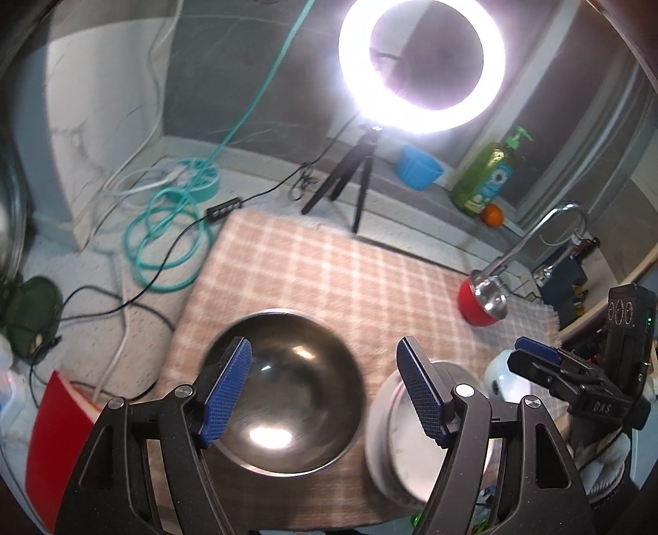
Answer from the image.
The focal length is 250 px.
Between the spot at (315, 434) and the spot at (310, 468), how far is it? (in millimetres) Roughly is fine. 42
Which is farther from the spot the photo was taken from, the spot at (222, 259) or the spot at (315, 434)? spot at (222, 259)
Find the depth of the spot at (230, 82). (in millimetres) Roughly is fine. 349
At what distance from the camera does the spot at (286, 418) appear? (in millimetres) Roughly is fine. 211
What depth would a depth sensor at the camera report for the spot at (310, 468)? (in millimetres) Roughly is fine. 158
